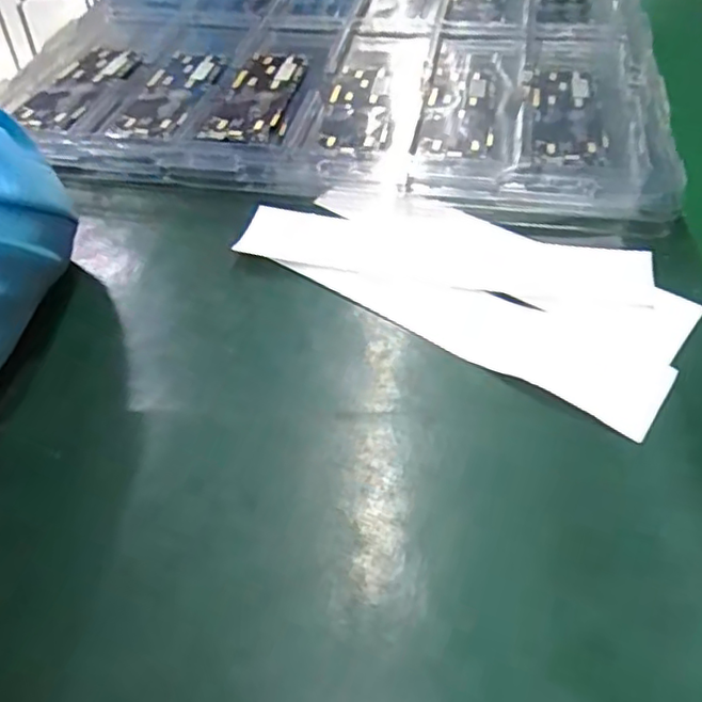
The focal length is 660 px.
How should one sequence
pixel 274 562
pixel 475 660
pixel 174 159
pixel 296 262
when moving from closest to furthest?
pixel 475 660, pixel 274 562, pixel 296 262, pixel 174 159

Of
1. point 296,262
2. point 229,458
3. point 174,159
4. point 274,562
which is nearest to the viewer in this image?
point 274,562

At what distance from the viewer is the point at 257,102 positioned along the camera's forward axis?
0.444 metres

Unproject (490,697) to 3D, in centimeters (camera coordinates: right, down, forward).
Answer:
(4.5, 11.2, 21.6)

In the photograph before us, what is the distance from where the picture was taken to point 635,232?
14.23 inches

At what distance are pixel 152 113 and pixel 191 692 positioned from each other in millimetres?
355

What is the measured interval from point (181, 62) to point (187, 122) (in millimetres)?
87

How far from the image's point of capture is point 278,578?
0.245 m

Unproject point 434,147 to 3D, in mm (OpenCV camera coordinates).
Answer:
(53, -127, 413)

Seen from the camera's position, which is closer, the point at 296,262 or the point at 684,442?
the point at 684,442

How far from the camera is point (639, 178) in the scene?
36.0 centimetres

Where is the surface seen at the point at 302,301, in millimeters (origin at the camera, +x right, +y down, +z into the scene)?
(-25, -26, 344)

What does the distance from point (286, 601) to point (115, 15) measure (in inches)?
19.45

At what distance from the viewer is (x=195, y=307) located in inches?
13.62

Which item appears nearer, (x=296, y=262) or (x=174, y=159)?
(x=296, y=262)

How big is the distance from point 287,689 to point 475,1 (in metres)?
0.528

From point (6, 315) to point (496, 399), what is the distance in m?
0.216

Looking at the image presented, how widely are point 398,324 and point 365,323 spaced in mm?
17

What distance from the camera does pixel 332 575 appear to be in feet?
0.804

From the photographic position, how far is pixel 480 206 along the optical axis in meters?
0.374

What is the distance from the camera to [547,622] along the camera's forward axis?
0.758 feet

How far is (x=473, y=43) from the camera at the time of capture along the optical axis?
49.7 cm

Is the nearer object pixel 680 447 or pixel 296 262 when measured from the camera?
pixel 680 447
